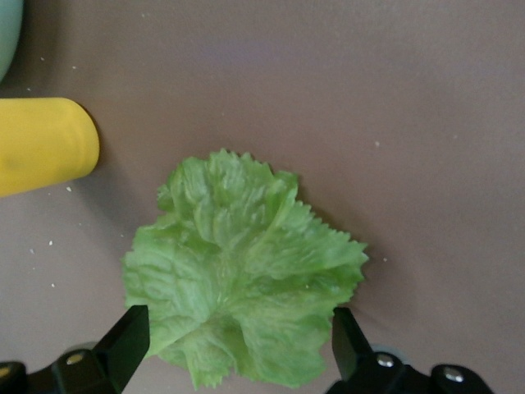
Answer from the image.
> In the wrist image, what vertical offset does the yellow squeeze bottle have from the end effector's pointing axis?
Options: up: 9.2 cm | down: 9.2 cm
up: 9.2 cm
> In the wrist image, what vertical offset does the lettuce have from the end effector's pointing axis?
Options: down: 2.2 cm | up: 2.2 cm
up: 2.2 cm
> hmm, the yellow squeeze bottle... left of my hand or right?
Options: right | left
left
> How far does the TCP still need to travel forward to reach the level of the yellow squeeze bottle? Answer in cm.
0.8 cm
